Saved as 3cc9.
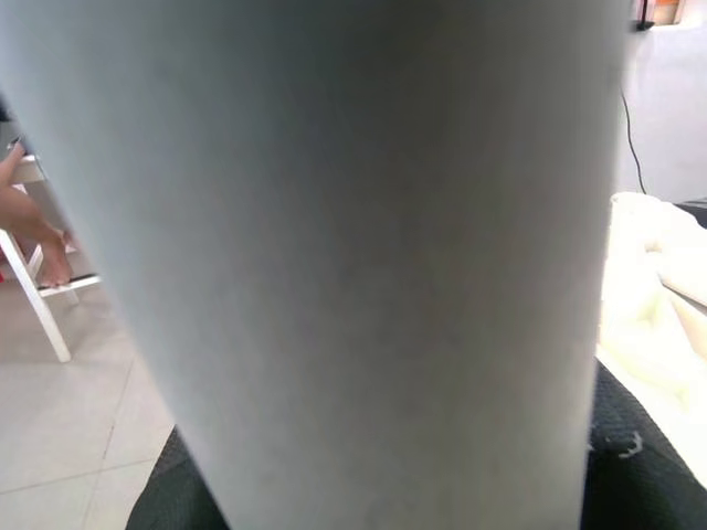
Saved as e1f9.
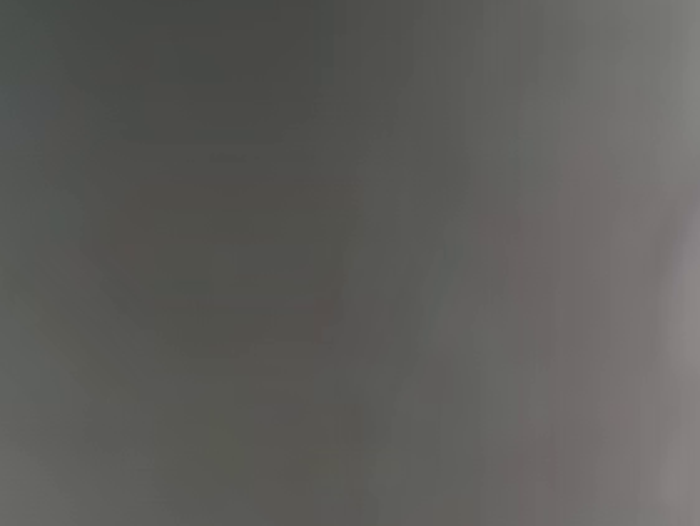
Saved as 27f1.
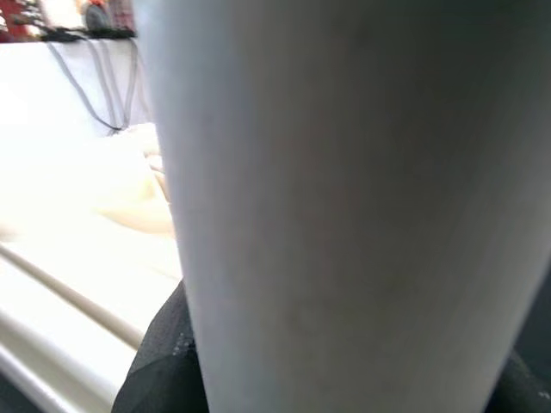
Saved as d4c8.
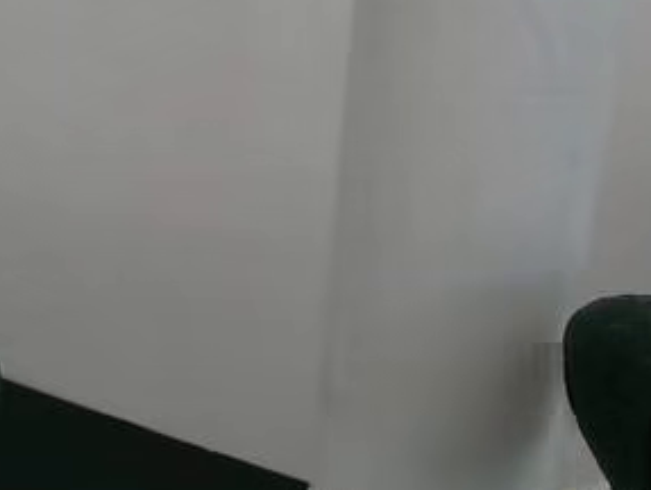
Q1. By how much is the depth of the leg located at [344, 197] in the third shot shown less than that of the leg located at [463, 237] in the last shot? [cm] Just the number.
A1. 5.0

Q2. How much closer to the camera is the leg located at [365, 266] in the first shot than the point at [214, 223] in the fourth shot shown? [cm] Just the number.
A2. 44.9

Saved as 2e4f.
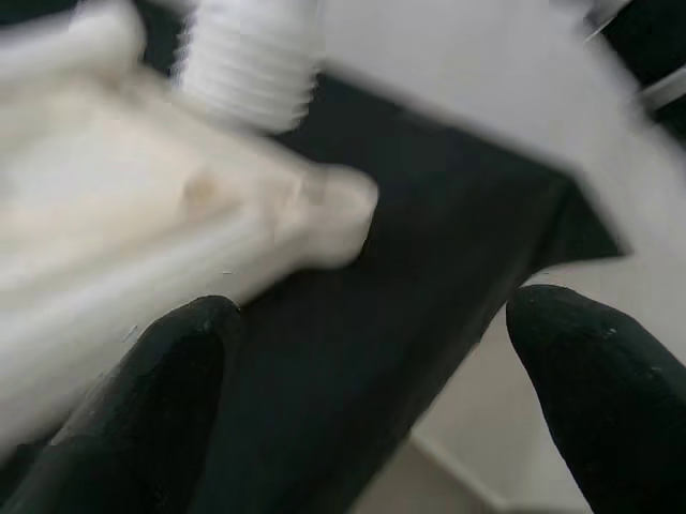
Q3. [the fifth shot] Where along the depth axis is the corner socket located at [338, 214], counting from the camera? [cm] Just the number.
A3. 29.4

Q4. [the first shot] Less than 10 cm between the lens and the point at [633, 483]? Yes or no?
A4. Yes.

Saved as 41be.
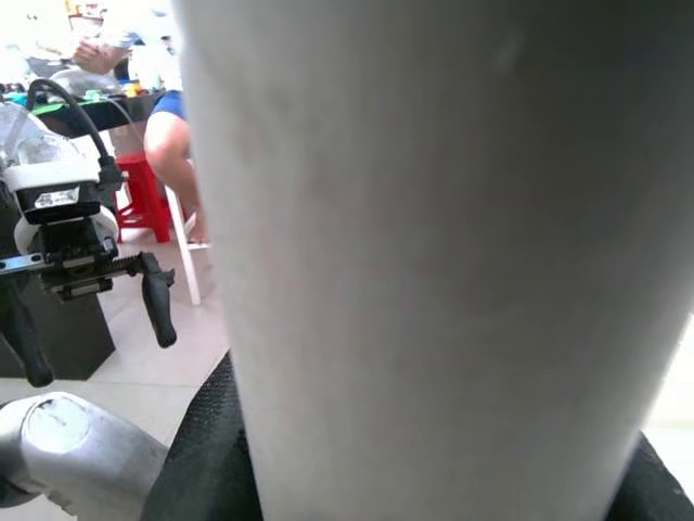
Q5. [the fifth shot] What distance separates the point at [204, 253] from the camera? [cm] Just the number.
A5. 24.4

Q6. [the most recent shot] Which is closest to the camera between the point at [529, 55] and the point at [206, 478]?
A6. point at [529, 55]

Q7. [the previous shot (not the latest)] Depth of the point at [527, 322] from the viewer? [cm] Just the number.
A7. 9.2

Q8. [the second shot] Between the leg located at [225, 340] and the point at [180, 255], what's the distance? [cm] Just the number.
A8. 0.5

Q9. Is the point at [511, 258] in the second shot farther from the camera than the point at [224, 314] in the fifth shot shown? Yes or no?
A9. No.

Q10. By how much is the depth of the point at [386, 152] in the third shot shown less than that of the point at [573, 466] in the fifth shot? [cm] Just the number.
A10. 3.5

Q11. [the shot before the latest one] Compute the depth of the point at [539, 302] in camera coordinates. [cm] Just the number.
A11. 9.1

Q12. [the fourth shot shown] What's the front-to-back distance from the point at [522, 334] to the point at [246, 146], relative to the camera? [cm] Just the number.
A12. 37.6

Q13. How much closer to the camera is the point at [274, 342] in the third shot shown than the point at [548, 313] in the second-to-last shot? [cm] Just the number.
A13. 3.0

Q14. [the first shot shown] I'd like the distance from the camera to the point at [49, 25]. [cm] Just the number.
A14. 4.4

